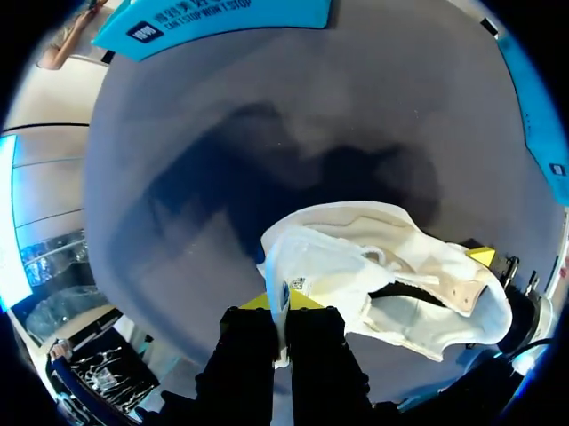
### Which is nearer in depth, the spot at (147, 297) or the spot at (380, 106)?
the spot at (380, 106)

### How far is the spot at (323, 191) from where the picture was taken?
0.182 m

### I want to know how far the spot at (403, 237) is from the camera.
0.154 m

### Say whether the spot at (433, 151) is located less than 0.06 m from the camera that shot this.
nope

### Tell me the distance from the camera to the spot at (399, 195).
0.166 m

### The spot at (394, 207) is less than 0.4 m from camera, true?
yep

